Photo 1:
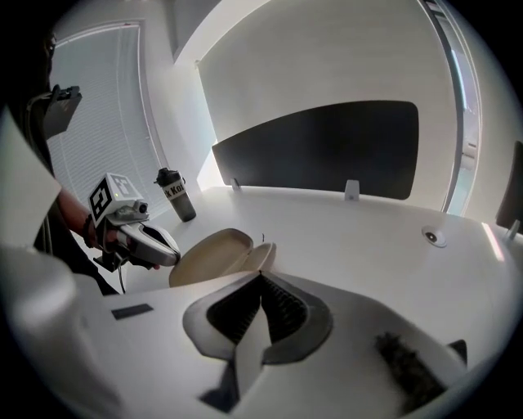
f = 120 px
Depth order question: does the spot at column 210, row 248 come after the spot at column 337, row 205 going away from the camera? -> No.
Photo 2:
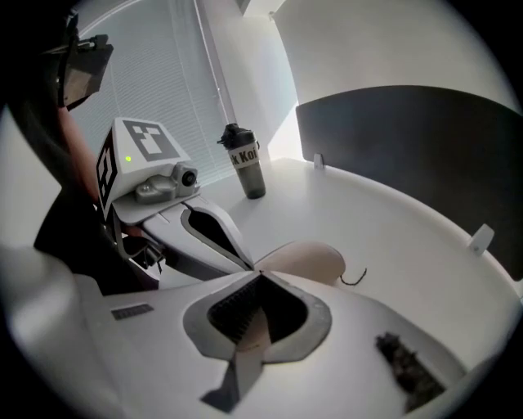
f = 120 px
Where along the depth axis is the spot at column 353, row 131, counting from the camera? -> I'd estimate 10.3 inches.
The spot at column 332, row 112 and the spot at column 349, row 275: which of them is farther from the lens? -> The spot at column 332, row 112 sits farther back.
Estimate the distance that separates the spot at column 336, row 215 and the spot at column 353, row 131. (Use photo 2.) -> About 9.7 inches.
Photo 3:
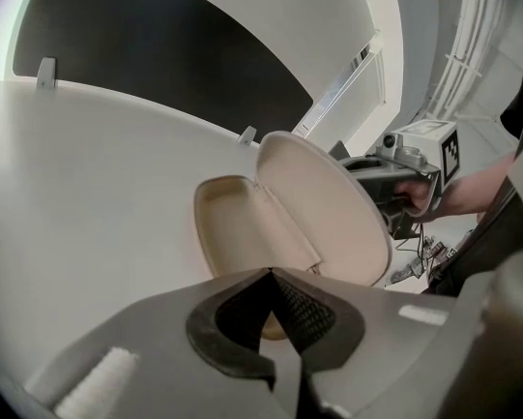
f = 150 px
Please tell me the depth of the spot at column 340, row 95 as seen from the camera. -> Roughly 29.1 inches.
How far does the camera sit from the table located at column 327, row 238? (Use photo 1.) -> Depth: 9.0 inches.
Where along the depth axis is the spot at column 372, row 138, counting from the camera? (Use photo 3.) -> Its depth is about 45.8 inches.
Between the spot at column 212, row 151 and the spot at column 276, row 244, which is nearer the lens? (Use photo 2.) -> the spot at column 276, row 244
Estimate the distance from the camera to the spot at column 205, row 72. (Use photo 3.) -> Depth: 9.3 inches.
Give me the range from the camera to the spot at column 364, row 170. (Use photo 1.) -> 10.2 inches, roughly.
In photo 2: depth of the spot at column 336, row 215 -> Roughly 9.4 inches from the viewpoint.
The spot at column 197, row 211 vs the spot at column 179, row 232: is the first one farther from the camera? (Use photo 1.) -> Yes.
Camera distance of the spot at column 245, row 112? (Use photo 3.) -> Maybe 14.3 inches.
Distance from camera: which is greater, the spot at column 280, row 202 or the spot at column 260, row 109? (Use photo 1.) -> The spot at column 260, row 109 is the farther one.
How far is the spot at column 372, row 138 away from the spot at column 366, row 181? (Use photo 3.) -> About 64.3 inches.
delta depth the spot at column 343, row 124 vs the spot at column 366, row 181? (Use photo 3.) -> The spot at column 343, row 124 is 35.7 inches farther back.
